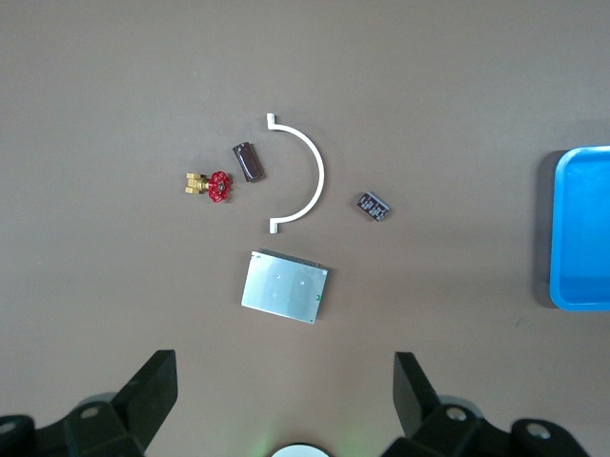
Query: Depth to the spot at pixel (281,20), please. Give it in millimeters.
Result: approximately 591 millimeters
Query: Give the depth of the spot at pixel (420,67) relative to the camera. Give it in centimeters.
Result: approximately 58.7 centimeters
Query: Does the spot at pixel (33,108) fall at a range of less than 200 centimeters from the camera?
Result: yes
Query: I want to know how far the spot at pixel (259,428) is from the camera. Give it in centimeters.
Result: approximately 70.7 centimeters
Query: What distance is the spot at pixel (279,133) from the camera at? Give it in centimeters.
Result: approximately 62.0 centimeters
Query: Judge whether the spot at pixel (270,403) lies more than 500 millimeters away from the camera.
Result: yes
